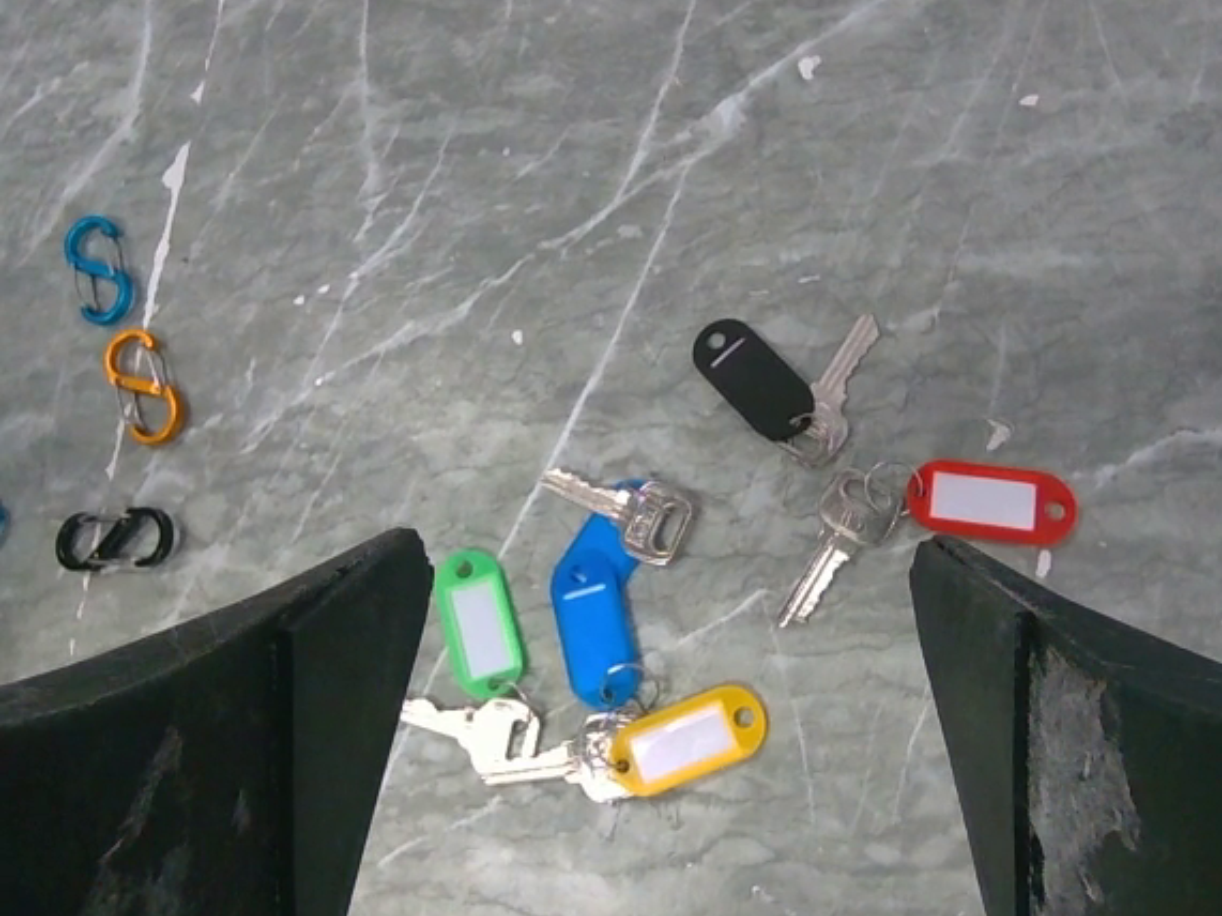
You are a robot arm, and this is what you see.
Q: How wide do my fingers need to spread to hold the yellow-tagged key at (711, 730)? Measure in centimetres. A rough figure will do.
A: 2 cm
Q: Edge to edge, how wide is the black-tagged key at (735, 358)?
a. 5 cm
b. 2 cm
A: b
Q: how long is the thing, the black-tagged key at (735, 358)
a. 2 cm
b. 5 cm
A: b
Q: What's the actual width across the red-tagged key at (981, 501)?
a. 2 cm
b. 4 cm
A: a
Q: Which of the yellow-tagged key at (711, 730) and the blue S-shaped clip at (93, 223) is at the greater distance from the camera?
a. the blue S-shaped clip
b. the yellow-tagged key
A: a
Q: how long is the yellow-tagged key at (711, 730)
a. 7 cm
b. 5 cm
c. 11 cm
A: b
